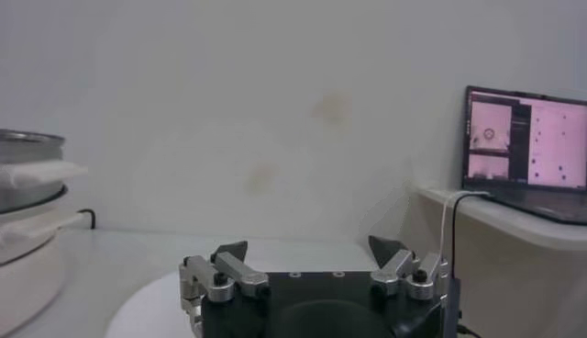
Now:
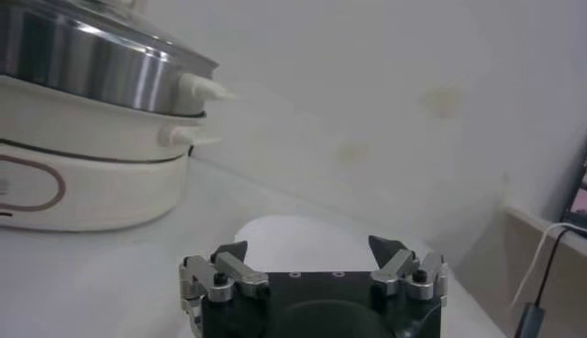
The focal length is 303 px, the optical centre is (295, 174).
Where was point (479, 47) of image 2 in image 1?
[345, 52]
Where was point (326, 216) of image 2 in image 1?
[248, 248]
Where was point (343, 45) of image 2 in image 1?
[219, 80]
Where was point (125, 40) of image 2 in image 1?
out of view
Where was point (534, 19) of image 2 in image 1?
[383, 18]
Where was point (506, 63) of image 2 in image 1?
[374, 60]
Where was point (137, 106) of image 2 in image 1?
out of view
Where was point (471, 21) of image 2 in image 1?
[331, 31]
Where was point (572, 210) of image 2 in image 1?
[470, 175]
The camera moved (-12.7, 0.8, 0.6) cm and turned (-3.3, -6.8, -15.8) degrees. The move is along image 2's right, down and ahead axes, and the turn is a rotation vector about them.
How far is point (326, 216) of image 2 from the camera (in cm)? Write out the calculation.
In image 1: (248, 248)
Lens distortion: small
Corrected for the turn = (248, 248) rotated by (3.3, 6.8, 15.8) degrees = (269, 219)
Parallax in x = 269 - 326 = -57 px
Pixels from centre = 269 - 295 = -26 px
Depth = (focal length × move right - pixels from centre × move ahead) / parallax = (303 × (-12.7) - (-26) × 0.6) / (-57) = (-3848.1 - (-15.6)) / (-57) = -3832.5 / (-57) = 67.2 cm
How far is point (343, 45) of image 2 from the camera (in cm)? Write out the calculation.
In image 1: (219, 80)
Lens distortion: small
Corrected for the turn = (219, 80) rotated by (3.3, 6.8, 15.8) degrees = (285, 50)
Parallax in x = 285 - 343 = -58 px
Pixels from centre = 285 - 295 = -10 px
Depth = (focal length × move right - pixels from centre × move ahead) / parallax = (303 × (-12.7) - (-10) × 0.6) / (-58) = (-3848.1 - (-6)) / (-58) = -3842.1 / (-58) = 66.2 cm
